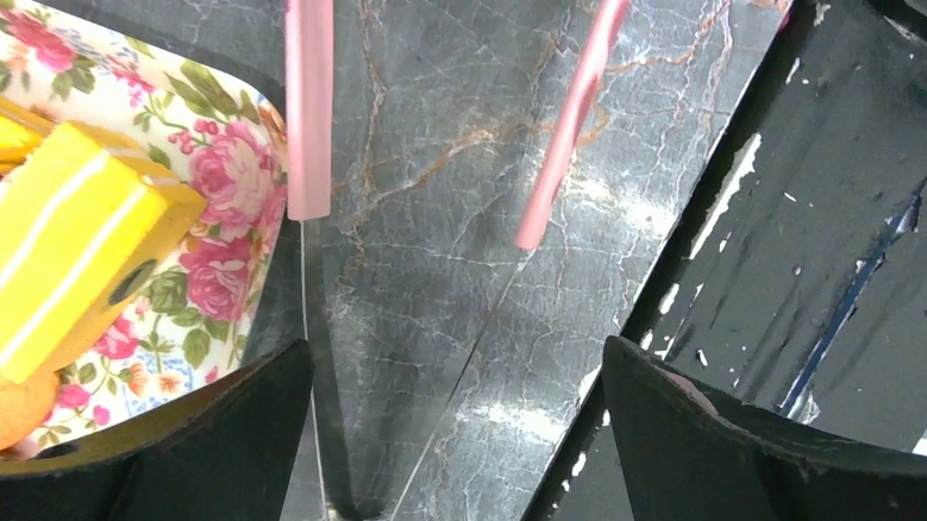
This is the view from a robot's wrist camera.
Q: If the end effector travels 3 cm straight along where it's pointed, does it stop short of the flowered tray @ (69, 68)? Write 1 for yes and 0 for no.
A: 1
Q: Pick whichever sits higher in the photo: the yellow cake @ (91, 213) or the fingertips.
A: The yellow cake @ (91, 213)
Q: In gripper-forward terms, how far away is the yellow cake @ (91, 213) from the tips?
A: 0.017 m
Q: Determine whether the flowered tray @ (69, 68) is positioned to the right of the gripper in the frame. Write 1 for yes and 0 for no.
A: 0
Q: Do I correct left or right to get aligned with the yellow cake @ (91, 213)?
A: Left
